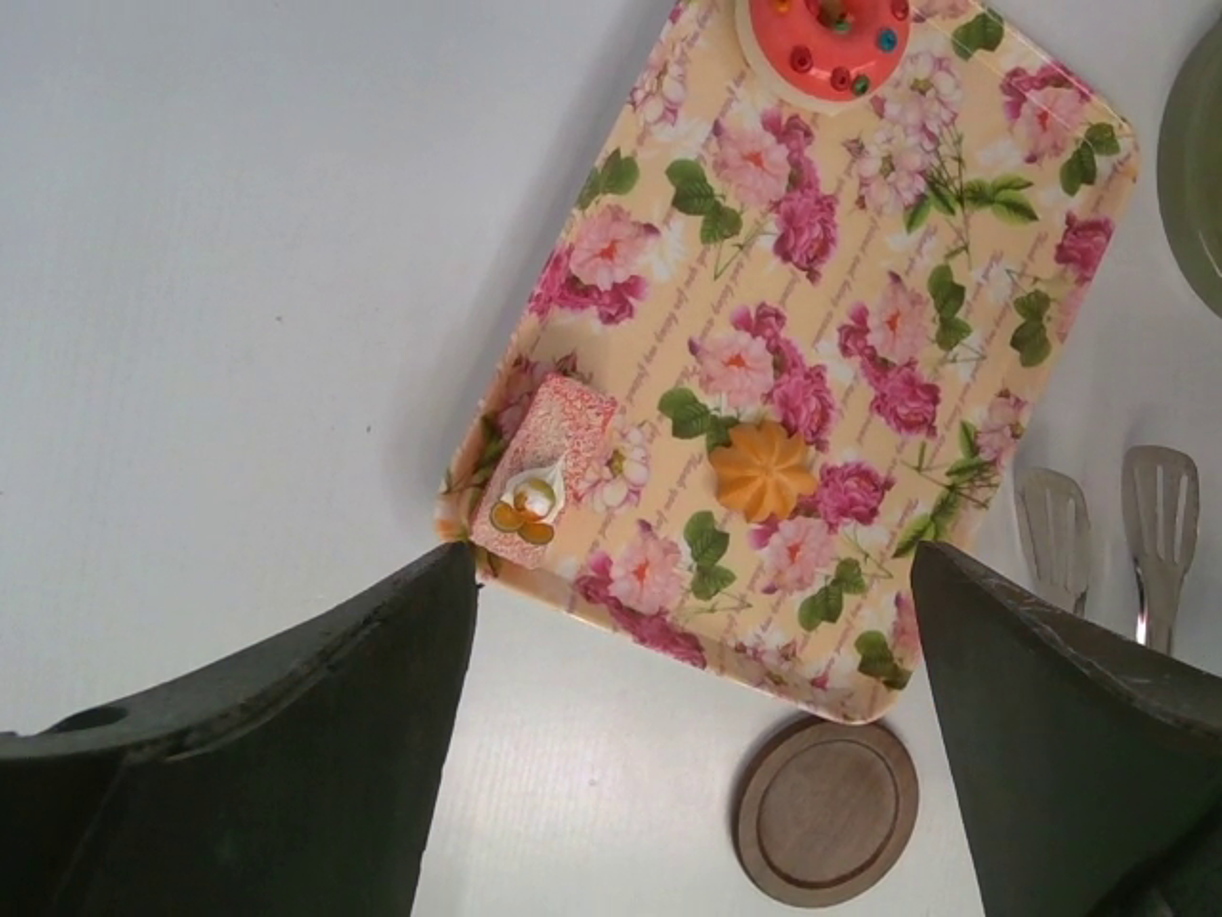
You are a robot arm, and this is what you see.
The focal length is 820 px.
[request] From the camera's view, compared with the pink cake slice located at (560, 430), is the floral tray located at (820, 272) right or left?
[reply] Right.
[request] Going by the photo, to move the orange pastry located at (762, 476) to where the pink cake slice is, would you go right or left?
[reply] Left.
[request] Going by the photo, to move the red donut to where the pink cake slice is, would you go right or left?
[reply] Left.
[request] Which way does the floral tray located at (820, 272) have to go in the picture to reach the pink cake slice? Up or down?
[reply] Down.
